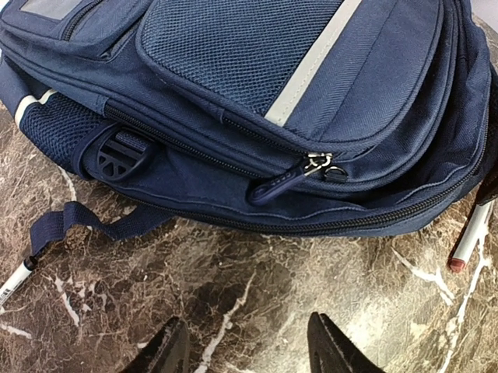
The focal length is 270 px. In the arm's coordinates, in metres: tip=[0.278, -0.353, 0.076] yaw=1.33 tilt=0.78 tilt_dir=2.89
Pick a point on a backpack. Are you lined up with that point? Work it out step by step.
Backpack: pixel (305, 116)
Where the gripper would land, going straight down: (247, 312)
Offset right in the image ~ 0.027 m
Offset up in the image ~ 0.087 m
Image right, in the arm's axes = (cos(yaw), sin(yaw)) = (cos(1.33), sin(1.33)) = (0.238, 0.971)
Image up, in the arm's axes = (-sin(yaw), cos(yaw)) = (-0.971, 0.238)
Move = offset right * image right + offset up * image up = 0.027 * (0.238, 0.971) + 0.087 * (-0.971, 0.238) = (-0.078, 0.047) m
Target = tip + move = (0.278, -0.353) + (-0.078, 0.047) = (0.200, -0.306) m
Length of the move = sqrt((-0.078)**2 + 0.047**2) = 0.091 m
Lined up (within 0.02 m)? 0.091 >= 0.02, so no
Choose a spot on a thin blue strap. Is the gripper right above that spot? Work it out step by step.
Thin blue strap: pixel (50, 228)
Where the gripper would land, going straight down: (247, 312)
Offset right in the image ~ -0.134 m
Offset up in the image ~ 0.046 m
Image right, in the arm's axes = (cos(yaw), sin(yaw)) = (cos(1.33), sin(1.33)) = (0.238, 0.971)
Image up, in the arm's axes = (-sin(yaw), cos(yaw)) = (-0.971, 0.238)
Move = offset right * image right + offset up * image up = -0.134 * (0.238, 0.971) + 0.046 * (-0.971, 0.238) = (-0.077, -0.119) m
Target = tip + move = (0.278, -0.353) + (-0.077, -0.119) = (0.201, -0.472) m
Length of the move = sqrt((-0.077)**2 + (-0.119)**2) = 0.142 m
Lined up (within 0.02 m)? 0.142 >= 0.02, so no
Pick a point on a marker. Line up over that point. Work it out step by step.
Marker: pixel (468, 241)
Where the gripper would land, going straight down: (247, 312)
Offset right in the image ~ 0.172 m
Offset up in the image ~ 0.031 m
Image right, in the arm's axes = (cos(yaw), sin(yaw)) = (cos(1.33), sin(1.33)) = (0.238, 0.971)
Image up, in the arm's axes = (-sin(yaw), cos(yaw)) = (-0.971, 0.238)
Move = offset right * image right + offset up * image up = 0.172 * (0.238, 0.971) + 0.031 * (-0.971, 0.238) = (0.011, 0.174) m
Target = tip + move = (0.278, -0.353) + (0.011, 0.174) = (0.289, -0.179) m
Length of the move = sqrt(0.011**2 + 0.174**2) = 0.174 m
Lined up before moving (within 0.02 m)? 0.174 >= 0.02, so no
